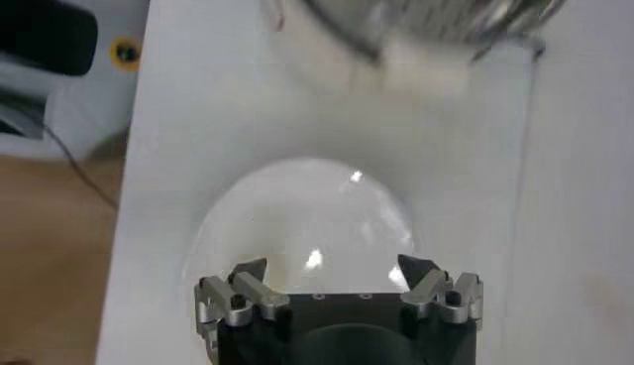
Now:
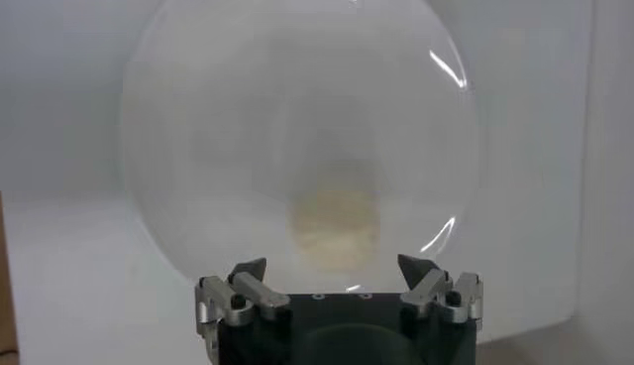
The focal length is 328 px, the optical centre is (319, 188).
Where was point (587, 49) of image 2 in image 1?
[512, 221]
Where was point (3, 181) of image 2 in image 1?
[112, 278]
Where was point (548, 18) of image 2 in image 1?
[483, 198]
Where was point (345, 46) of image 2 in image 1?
[335, 212]
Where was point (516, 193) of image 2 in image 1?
hidden
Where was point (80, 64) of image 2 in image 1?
[171, 213]
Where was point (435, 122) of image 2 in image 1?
[391, 265]
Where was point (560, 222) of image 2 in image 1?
[483, 345]
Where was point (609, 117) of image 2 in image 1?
[527, 270]
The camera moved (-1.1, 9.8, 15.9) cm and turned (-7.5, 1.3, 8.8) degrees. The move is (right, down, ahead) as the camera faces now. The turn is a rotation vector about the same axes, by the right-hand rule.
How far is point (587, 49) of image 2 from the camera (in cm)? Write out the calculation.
Same point in image 1: (512, 221)
Lens distortion: small
With the camera's turn undone = (512, 221) rotated by (7.5, -1.3, -8.8) degrees = (502, 149)
Parallax in y = 149 - 49 = 100 px
Pixels from centre = 149 - 188 = -39 px
Depth = (focal length * move down - pixels from centre * move ahead) / parallax = (328 * 9.8 - (-39) * 15.9) / 100 = (3214.4 - (-620.1)) / 100 = 3834.5 / 100 = 38.3 cm
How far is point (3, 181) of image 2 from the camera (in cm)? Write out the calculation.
Same point in image 1: (112, 278)
Lens distortion: small
With the camera's turn undone = (112, 278) rotated by (7.5, -1.3, -8.8) degrees = (121, 264)
Parallax in x = 121 - 3 = 118 px
Pixels from centre = 121 - 319 = -198 px
Depth = (focal length * move right - pixels from centre * move ahead) / parallax = (328 * (-1.1) - (-198) * 15.9) / 118 = (-360.8 - (-3148.2)) / 118 = 2787.4 / 118 = 23.6 cm
